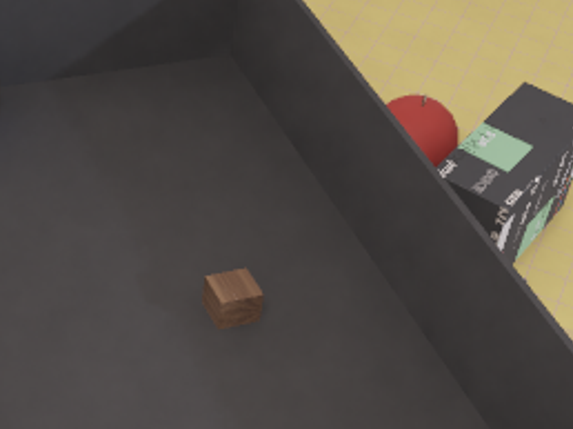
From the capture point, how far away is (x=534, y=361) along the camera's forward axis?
3.022 feet

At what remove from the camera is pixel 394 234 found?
1060mm

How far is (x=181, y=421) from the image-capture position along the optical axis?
0.945 meters

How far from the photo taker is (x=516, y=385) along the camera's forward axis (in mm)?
945

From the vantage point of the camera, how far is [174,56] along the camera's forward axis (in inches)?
49.33

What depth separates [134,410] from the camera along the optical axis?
945 mm

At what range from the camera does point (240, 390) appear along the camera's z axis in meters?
0.974
